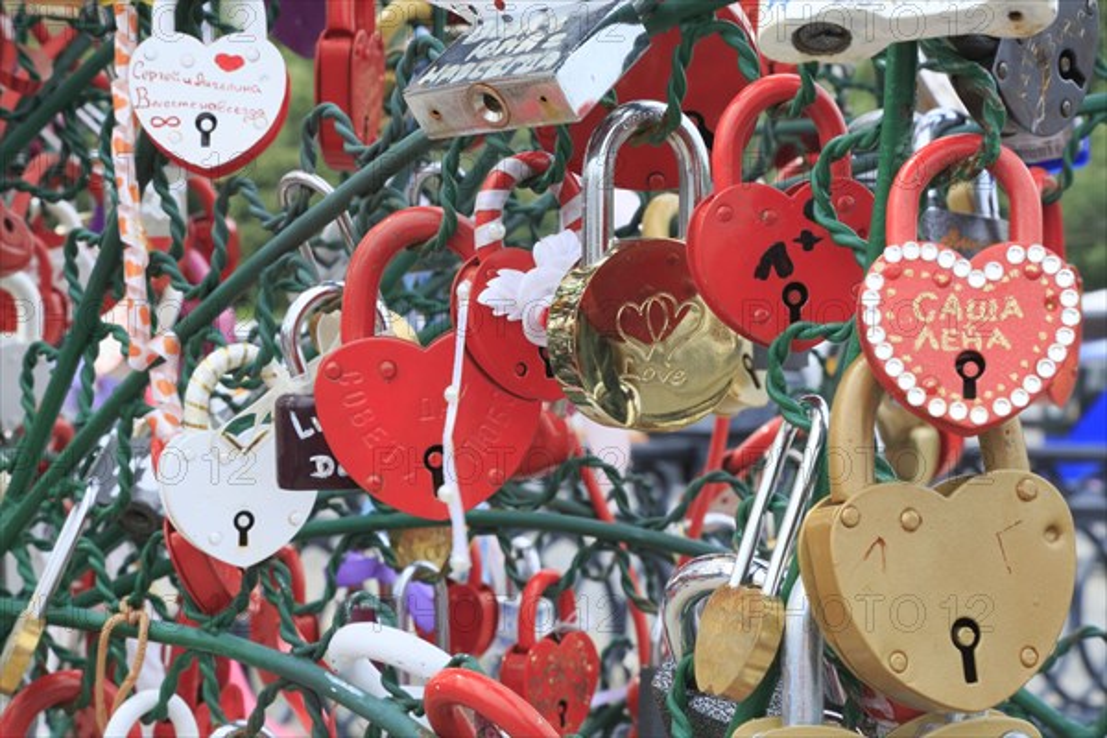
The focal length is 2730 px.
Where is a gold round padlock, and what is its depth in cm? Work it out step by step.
Location: (637, 301)
Opposite edges: (630, 106), (644, 427)
Apparent size = √((644 − 630)² + (427 − 106)²) = 321 px
Physical size ≈ 10.7 cm
Depth = focal length × physical size / apparent size = 2730 × 10.7 / 321 = 91.0 cm
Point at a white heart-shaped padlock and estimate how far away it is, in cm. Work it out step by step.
Location: (229, 475)
Opposite edges: (207, 357), (246, 565)
Apparent size = √((246 − 207)² + (565 − 357)²) = 212 px
Physical size ≈ 8.3 cm
Depth = focal length × physical size / apparent size = 2730 × 8.3 / 212 = 106.9 cm
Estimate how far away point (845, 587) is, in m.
0.779
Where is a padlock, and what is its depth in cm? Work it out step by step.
Location: (936, 565)
Opposite edges: (833, 414), (1017, 687)
Apparent size = √((1017 − 833)² + (687 − 414)²) = 329 px
Physical size ≈ 9.5 cm
Depth = focal length × physical size / apparent size = 2730 × 9.5 / 329 = 78.8 cm
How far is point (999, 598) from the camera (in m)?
0.789
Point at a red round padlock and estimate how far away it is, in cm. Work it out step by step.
Location: (412, 392)
Opposite edges: (368, 233), (445, 517)
Apparent size = √((445 − 368)² + (517 − 233)²) = 294 px
Physical size ≈ 10.3 cm
Depth = focal length × physical size / apparent size = 2730 × 10.3 / 294 = 95.6 cm
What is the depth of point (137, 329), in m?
1.144
